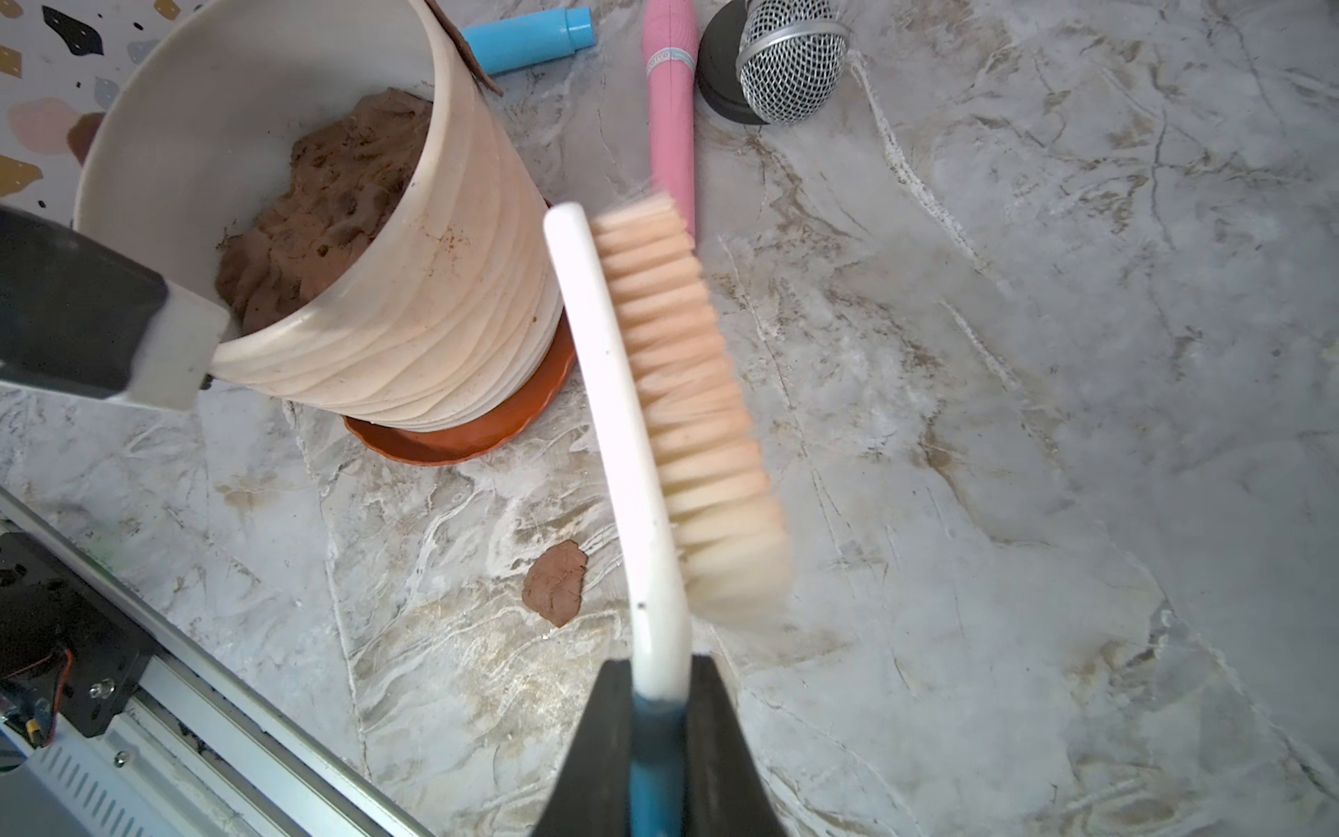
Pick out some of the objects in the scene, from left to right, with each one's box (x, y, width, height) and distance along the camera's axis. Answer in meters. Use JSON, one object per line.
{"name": "white plant pot", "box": [75, 0, 486, 431], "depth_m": 0.226}
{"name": "brown soil", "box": [215, 89, 217, 245], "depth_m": 0.271}
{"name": "orange plant saucer", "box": [345, 313, 231, 153], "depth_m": 0.330}
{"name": "blue marker", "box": [462, 8, 134, 67], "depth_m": 0.404}
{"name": "brown clay piece", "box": [522, 540, 65, 88], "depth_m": 0.311}
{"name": "pink marker", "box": [642, 0, 57, 238], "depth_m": 0.352}
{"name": "silver mesh microphone", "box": [736, 0, 115, 123], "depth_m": 0.209}

